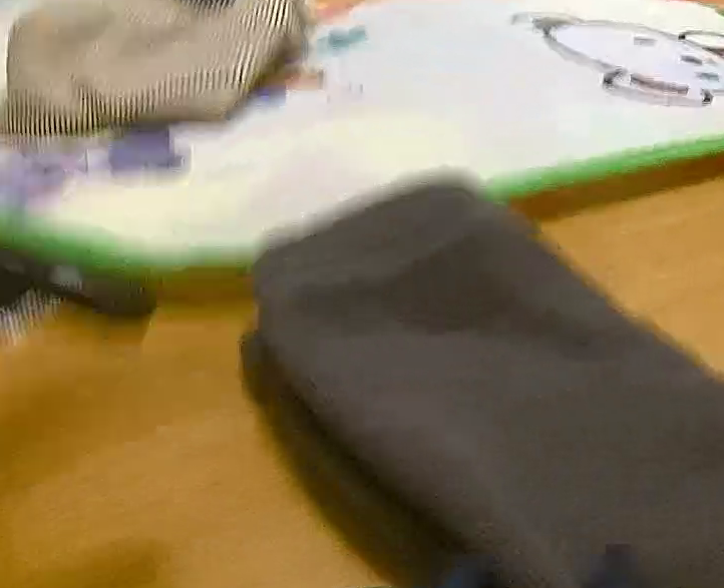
Prompt: Where in the image do you see a cartoon mat, and how far from the camera (in cm)?
Response: (526, 106), 39.9 cm

Prompt: In this image, which is closer: the spot at pixel (23, 123) or the spot at pixel (418, 531)?
Response: the spot at pixel (418, 531)

Prompt: Give a pixel on a striped garment, and its distance along the optical axis in cm.
Response: (155, 56), 48.2 cm

Prompt: How far from the camera would you say the spot at pixel (511, 156) is?
Response: 34.7 cm

